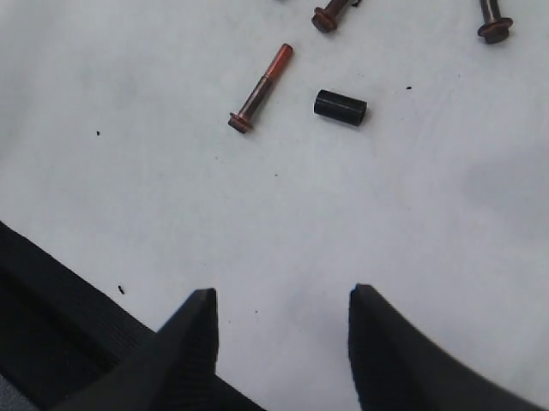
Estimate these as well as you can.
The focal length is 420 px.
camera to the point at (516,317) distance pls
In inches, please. 11.1 in.
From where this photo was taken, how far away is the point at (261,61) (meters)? 0.333 m.
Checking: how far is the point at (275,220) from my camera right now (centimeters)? 32.9 cm.
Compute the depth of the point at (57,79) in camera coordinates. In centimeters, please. 38.6 cm.
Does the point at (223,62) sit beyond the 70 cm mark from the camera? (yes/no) No.
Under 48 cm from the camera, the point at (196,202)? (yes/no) Yes.
